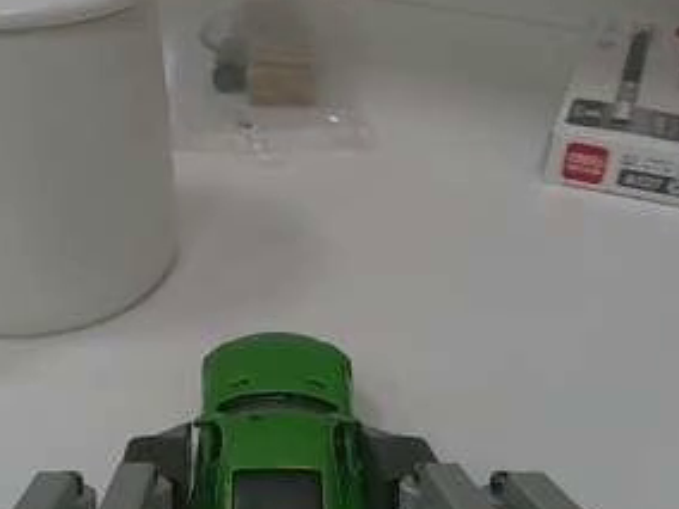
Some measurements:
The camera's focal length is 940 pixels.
Tell me the distance from the viewpoint to the surface at (106, 17). Answer in millimeters.
Approximately 232 mm.
Which one is farther, camera-wise: the surface at (615, 13) or the surface at (202, 483)?
The surface at (615, 13), by depth.
What's the distance from my viewpoint to the surface at (213, 189)? Answer in millimeters.
Depth: 343 mm.
How long would a straight line from the surface at (615, 13) to the surface at (312, 235) be? Answer in millimeters.
That's roughly 269 mm.
Give me the depth of the surface at (572, 299). Answer in millimeters.
Estimated at 297 mm.
Give an estimate of the distance between the surface at (84, 51) and the surface at (106, 17). Answer in millimeters.
Around 10 mm.
